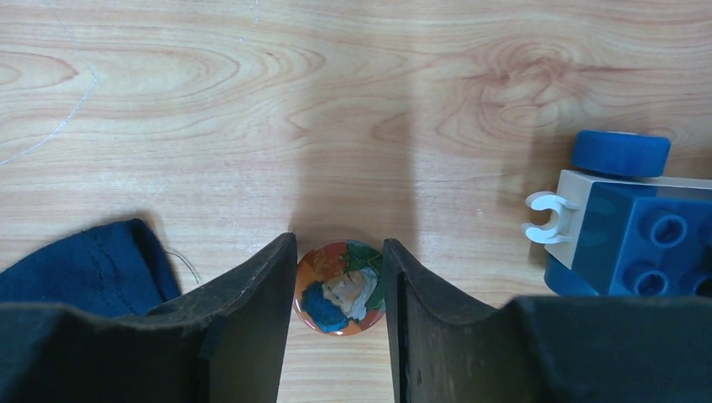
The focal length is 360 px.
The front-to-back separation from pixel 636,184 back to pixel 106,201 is 3.6 cm.
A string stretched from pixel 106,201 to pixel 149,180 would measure 2.2 cm.
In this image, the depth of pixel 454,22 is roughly 12.6 cm.
